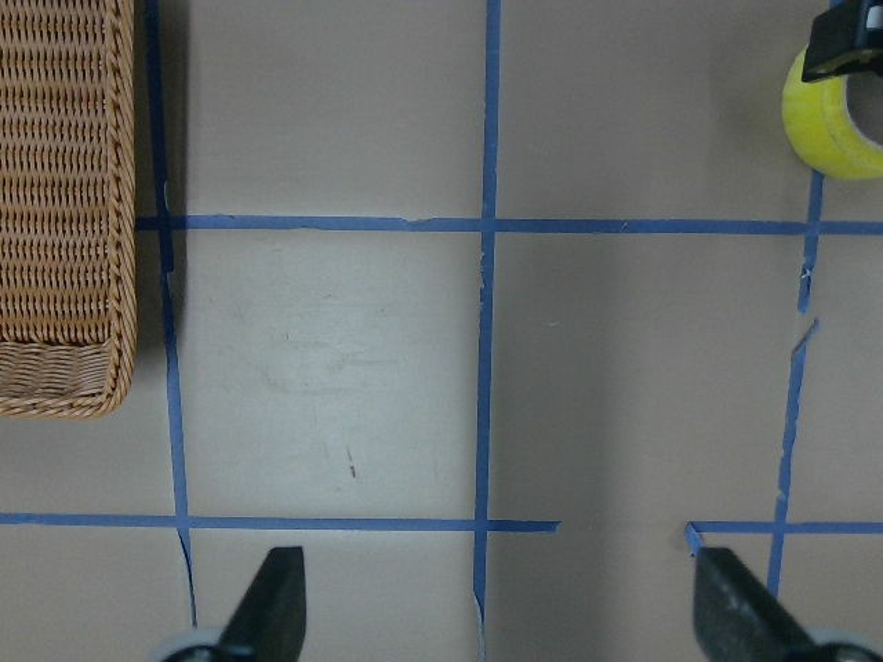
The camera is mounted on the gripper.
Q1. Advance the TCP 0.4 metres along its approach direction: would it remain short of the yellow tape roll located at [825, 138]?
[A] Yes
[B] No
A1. B

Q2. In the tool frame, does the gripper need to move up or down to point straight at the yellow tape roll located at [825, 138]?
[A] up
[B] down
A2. A

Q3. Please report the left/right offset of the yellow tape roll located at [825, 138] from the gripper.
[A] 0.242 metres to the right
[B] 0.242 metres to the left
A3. A

